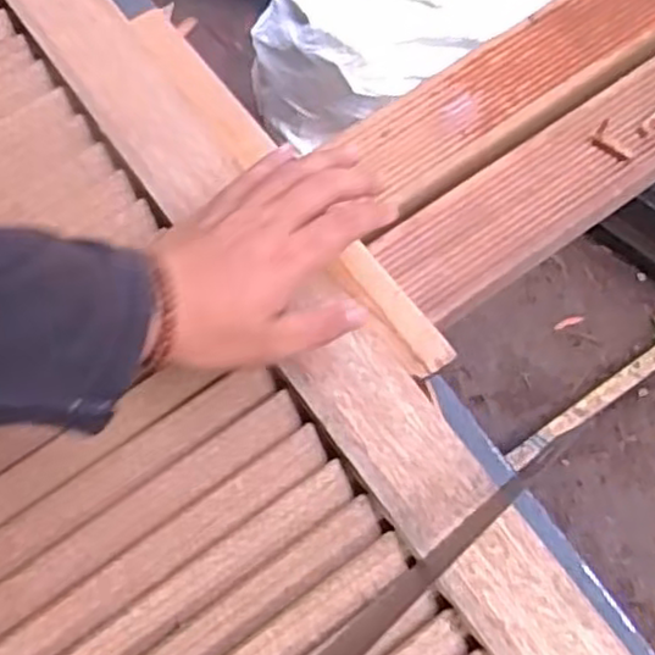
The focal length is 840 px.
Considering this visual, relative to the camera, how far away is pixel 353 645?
0.46 metres

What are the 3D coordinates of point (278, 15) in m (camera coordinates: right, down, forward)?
(-0.085, -0.541, 1.458)

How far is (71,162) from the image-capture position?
53.7 cm

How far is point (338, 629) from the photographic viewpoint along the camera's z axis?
0.46 m

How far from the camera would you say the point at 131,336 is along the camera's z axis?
37.8 cm

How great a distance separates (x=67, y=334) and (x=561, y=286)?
1.63m

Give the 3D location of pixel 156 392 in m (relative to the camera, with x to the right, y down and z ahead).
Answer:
(-0.101, 0.038, 0.493)

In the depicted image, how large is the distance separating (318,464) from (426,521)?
6.8 centimetres

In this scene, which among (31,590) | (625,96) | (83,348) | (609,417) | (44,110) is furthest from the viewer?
(609,417)

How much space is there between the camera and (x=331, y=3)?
1.39 metres

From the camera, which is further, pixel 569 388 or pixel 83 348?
pixel 569 388

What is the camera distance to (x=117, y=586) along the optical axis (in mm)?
457

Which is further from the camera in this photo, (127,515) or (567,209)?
(567,209)

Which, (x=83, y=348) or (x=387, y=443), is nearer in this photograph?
(x=83, y=348)

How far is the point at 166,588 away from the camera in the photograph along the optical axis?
0.46 meters

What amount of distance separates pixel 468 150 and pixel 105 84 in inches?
9.91

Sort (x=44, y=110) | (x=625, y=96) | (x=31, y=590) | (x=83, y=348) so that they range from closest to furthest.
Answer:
(x=83, y=348)
(x=31, y=590)
(x=44, y=110)
(x=625, y=96)

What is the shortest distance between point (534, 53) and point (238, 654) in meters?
0.46

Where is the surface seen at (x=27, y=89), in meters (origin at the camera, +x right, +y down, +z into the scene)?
(-0.201, -0.159, 0.553)

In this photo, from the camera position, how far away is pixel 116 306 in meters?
0.37

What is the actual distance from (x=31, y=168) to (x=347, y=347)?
234mm

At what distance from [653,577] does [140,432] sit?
137.4 cm

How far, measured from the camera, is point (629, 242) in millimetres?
1735
